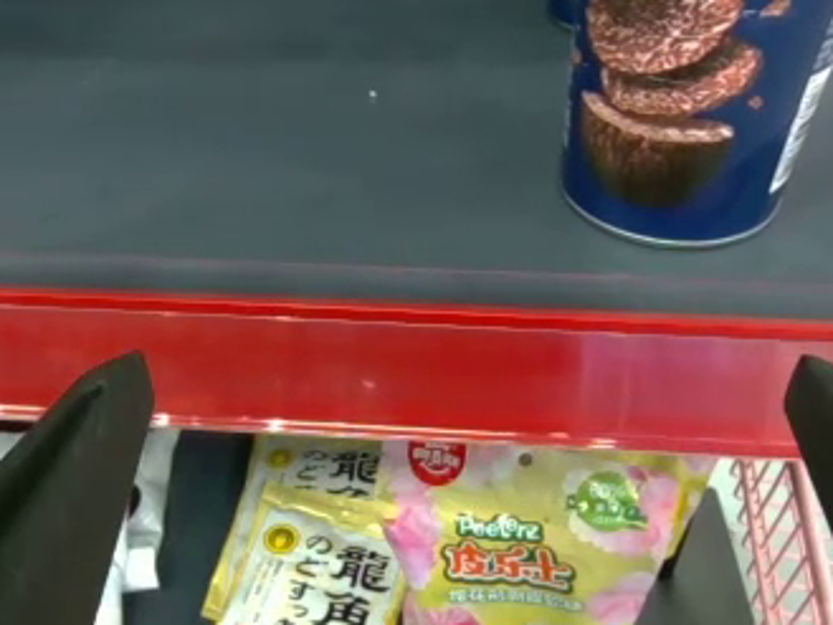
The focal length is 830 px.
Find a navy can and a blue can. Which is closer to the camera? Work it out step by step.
Navy can: at (705, 44), depth ~ 19.2 cm
Blue can: at (553, 1), depth ~ 33.9 cm
Depths: 19.2 < 33.9
Closer to the camera: navy can
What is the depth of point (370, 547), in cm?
63.1
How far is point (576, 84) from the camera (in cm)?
22.5
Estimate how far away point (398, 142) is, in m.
0.278
